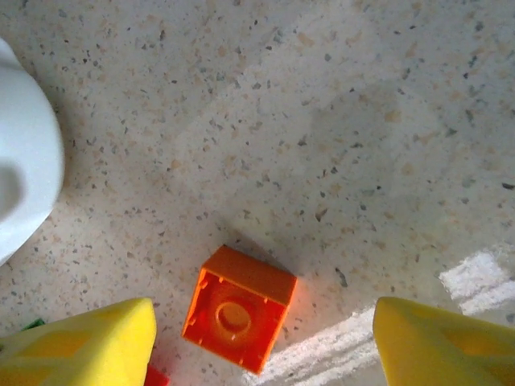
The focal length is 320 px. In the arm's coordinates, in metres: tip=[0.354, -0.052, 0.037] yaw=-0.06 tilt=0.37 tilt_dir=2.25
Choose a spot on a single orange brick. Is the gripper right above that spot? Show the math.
Single orange brick: at (239, 319)
Going straight down, the gripper lands at: (271, 294)
Error right in the image ≈ -0.011 m
Error up in the image ≈ -0.012 m
Image right, in the arm's axes = (cos(yaw), sin(yaw)) = (cos(-0.06), sin(-0.06)) = (0.998, -0.060)
Image up, in the arm's axes = (-sin(yaw), cos(yaw)) = (0.060, 0.998)
Move = error right × image right + error up × image up = -0.011 × (0.998, -0.060) + (-0.012) × (0.060, 0.998) = (-0.012, -0.011) m
New position = tip + move = (0.354, -0.052) + (-0.012, -0.011) = (0.342, -0.063) m
Length of the move = √((-0.012)² + (-0.011)²) = 0.016 m
Lined up (within 0.02 m)? 0.016 < 0.02, so yes
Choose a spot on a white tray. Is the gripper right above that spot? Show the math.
White tray: at (24, 185)
Going straight down, the gripper lands at: (271, 294)
Error right in the image ≈ -0.081 m
Error up in the image ≈ 0.037 m
Image right, in the arm's axes = (cos(yaw), sin(yaw)) = (cos(-0.06), sin(-0.06)) = (0.998, -0.060)
Image up, in the arm's axes = (-sin(yaw), cos(yaw)) = (0.060, 0.998)
Move = error right × image right + error up × image up = -0.081 × (0.998, -0.060) + 0.037 × (0.060, 0.998) = (-0.079, 0.042) m
New position = tip + move = (0.354, -0.052) + (-0.079, 0.042) = (0.275, -0.010) m
Length of the move = √((-0.079)² + 0.042²) = 0.089 m
Lined up (within 0.02 m)? 0.089 ≥ 0.02, so no
